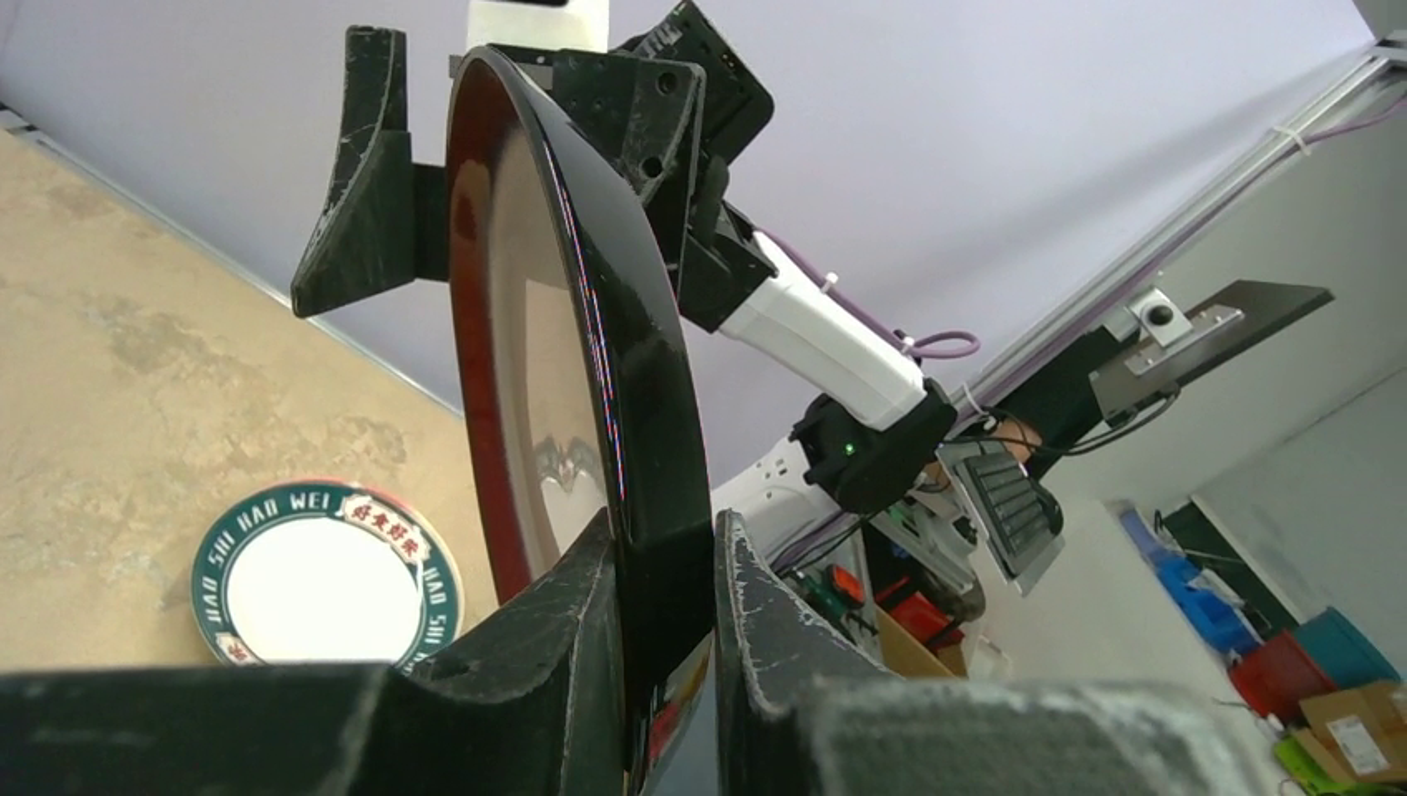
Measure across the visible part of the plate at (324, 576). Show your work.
True span ≈ 20.0 cm
Edges: (193, 569), (457, 577)
Span in pixels = √((457 − 193)² + (577 − 569)²) = 264 px
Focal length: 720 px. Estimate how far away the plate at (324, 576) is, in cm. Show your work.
Depth = focal length × true span / span in pixels = 720 × 20.0 / 264 = 54.5 cm
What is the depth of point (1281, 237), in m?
2.360
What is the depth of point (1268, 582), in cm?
252.6
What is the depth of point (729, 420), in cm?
92.1
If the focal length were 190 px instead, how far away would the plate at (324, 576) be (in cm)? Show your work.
Depth = focal length × true span / span in pixels = 190 × 20.0 / 264 = 14.4 cm
